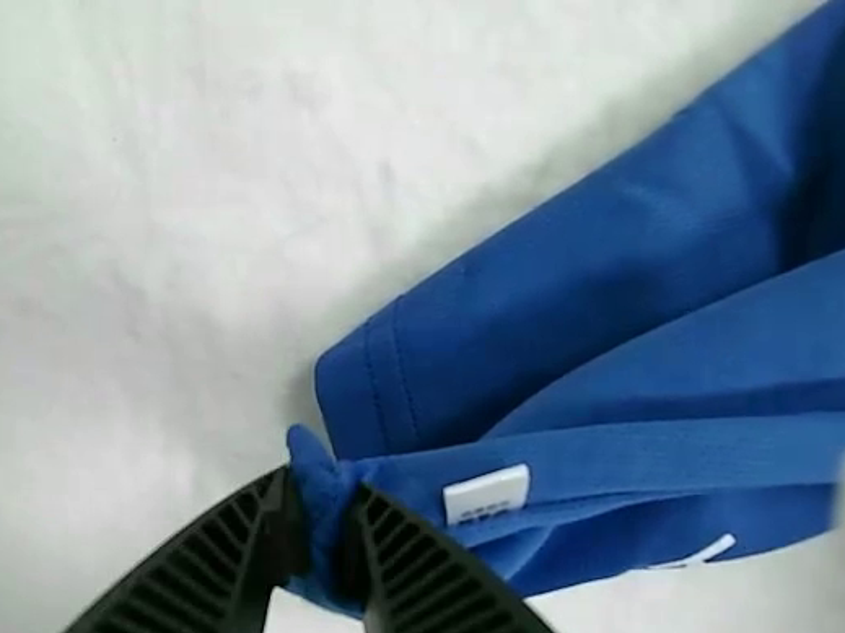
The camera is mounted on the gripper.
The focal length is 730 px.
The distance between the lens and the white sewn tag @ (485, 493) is 14.1 cm.
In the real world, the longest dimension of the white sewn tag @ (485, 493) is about 1.7 cm.
